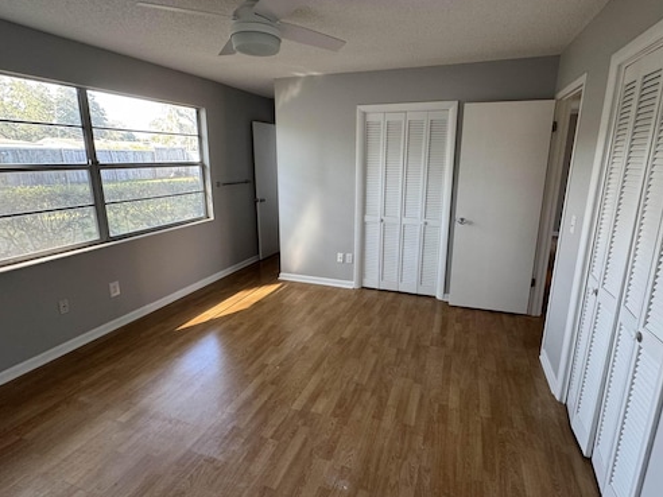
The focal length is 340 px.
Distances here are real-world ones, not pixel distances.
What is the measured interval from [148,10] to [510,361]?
11.0 feet

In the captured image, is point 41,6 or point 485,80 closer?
point 41,6

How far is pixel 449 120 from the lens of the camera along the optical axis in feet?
10.4

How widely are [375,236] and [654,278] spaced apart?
2.70 meters

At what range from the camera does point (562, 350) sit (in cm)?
212

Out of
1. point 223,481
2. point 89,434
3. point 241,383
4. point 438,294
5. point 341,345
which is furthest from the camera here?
point 438,294

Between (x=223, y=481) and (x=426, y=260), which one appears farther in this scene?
(x=426, y=260)

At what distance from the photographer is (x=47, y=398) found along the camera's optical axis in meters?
2.25

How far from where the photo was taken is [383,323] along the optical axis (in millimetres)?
3150

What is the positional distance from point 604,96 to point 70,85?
3.55 meters

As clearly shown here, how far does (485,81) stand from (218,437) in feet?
11.3

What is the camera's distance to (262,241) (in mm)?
5110

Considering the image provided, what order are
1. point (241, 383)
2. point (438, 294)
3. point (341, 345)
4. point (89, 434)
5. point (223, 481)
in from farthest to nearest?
1. point (438, 294)
2. point (341, 345)
3. point (241, 383)
4. point (89, 434)
5. point (223, 481)

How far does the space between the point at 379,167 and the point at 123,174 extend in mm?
2430

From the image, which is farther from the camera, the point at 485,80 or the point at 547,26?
the point at 485,80

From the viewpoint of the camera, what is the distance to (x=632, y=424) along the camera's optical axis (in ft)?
4.23

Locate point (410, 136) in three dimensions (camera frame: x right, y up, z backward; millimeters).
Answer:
(813, 1146, -3400)

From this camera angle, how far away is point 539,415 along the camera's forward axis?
2.02 metres

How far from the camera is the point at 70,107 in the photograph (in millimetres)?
2656

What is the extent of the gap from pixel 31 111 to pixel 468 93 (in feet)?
11.3

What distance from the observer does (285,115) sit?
376cm

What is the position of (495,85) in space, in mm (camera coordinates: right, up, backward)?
(1495, 1486, -2985)

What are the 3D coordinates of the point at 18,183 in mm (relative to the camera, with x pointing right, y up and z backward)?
(-2109, 444, -2380)
